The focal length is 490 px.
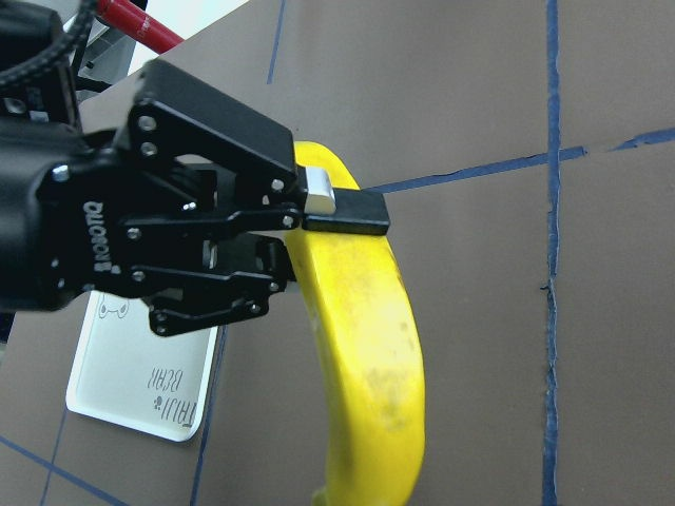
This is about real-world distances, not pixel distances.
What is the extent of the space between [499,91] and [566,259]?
0.178m

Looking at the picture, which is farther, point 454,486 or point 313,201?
point 454,486

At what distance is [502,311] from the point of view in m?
0.395

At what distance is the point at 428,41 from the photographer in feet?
1.744

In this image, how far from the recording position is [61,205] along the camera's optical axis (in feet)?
0.565

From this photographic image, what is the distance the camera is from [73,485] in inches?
29.27

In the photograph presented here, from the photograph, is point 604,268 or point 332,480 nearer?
point 332,480

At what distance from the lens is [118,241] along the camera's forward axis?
0.177 metres

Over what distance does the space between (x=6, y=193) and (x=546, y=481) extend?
361 millimetres

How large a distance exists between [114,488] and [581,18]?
0.786 meters

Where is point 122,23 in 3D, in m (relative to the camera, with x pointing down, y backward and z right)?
(-0.504, -1.077, -0.478)

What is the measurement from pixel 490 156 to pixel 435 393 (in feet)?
0.710

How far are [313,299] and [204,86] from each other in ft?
0.285

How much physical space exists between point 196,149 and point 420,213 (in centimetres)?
33.7

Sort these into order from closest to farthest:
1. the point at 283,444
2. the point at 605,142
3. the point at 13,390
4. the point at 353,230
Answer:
1. the point at 353,230
2. the point at 605,142
3. the point at 283,444
4. the point at 13,390

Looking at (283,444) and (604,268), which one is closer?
(604,268)

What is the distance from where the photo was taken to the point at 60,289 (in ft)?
0.587

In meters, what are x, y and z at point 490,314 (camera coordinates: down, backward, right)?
(0.052, -0.401, 0.125)

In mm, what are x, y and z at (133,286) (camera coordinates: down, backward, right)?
(14, -190, -80)

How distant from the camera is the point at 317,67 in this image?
0.647 meters

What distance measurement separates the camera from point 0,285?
0.574 ft

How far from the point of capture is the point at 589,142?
1.276ft

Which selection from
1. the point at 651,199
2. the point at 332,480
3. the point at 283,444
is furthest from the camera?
the point at 283,444
